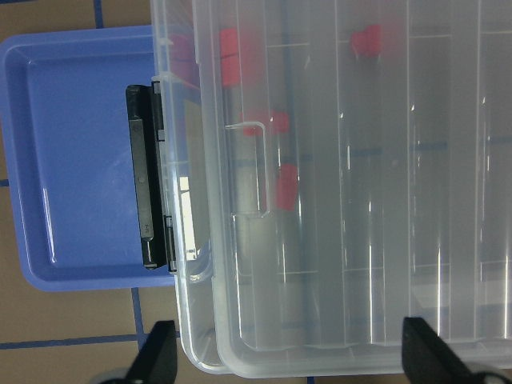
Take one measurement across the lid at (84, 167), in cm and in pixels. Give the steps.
Actual size ≈ 33.1 cm
Opposite edges: (72, 31), (95, 288)
Size in the image = sqrt((95 - 72)^2 + (288 - 31)^2) = 258 px
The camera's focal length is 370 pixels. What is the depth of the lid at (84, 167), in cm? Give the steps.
Distance from the camera = focal length * actual size / size in the image = 370 * 33.1 / 258 = 47.5 cm
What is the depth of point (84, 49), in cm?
47.1
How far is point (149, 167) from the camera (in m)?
0.348
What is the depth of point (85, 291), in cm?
52.0
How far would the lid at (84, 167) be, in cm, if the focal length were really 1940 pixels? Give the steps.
Distance from the camera = focal length * actual size / size in the image = 1940 * 33.1 / 258 = 248.9 cm
